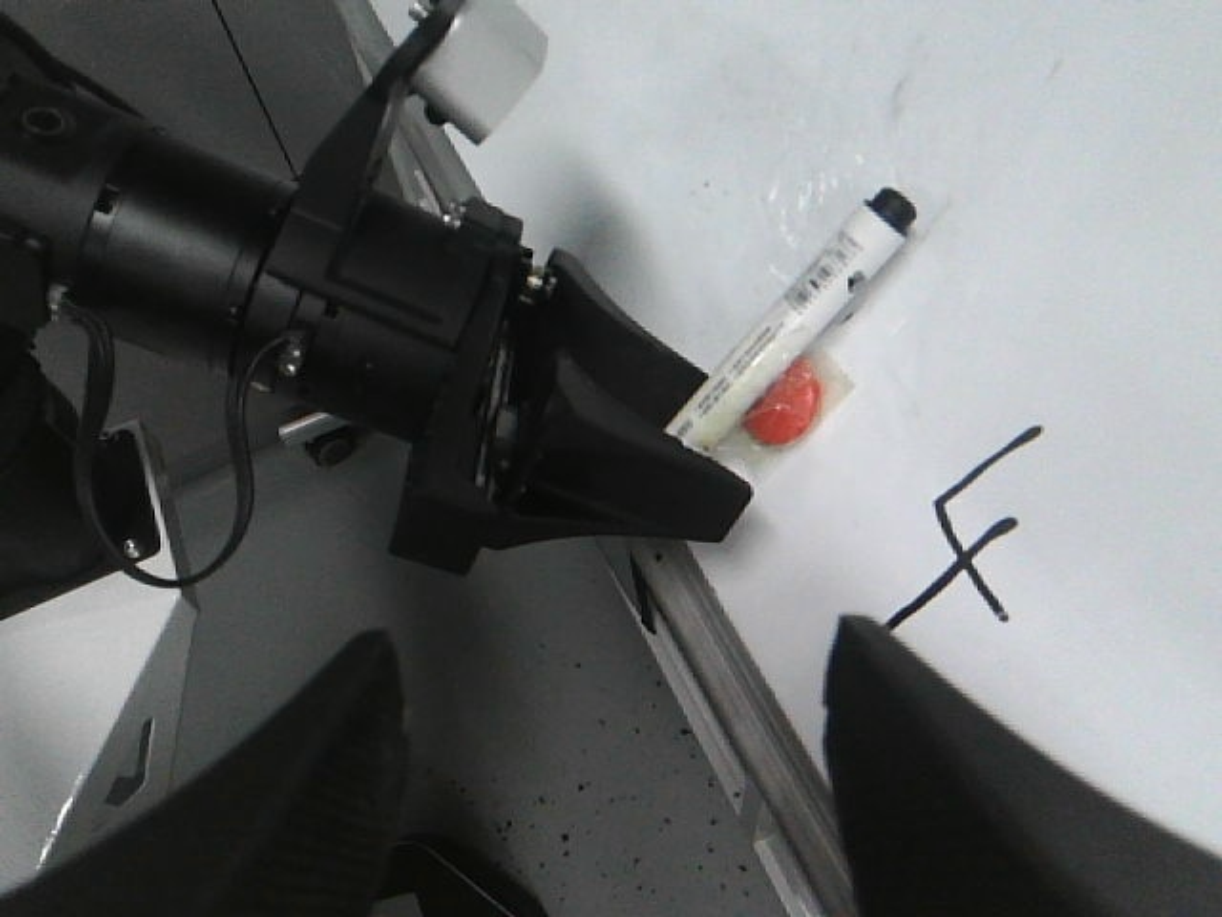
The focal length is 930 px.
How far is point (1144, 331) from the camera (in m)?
0.228
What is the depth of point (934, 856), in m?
0.083
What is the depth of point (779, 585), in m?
0.292
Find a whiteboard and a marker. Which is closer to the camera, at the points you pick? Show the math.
Whiteboard: at (694, 142), depth: about 33.5 cm
Marker: at (821, 300), depth: about 27.8 cm
Comparison: 27.8 < 33.5
Answer: marker
